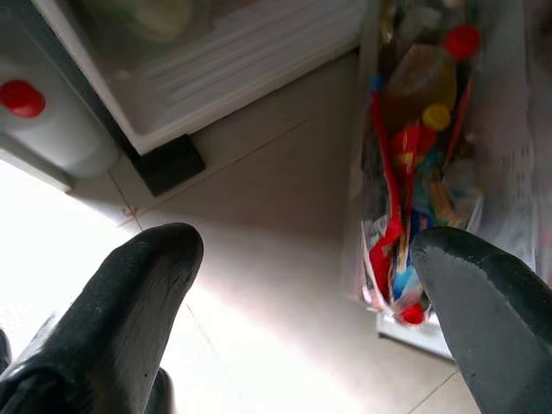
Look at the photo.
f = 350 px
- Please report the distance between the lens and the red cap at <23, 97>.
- roughly 0.402 m
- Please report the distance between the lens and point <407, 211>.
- roughly 0.374 m
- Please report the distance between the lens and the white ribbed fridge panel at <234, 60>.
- roughly 0.605 m
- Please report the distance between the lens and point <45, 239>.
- roughly 0.605 m
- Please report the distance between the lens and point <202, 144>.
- roughly 0.663 m
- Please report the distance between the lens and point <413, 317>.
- roughly 0.382 m
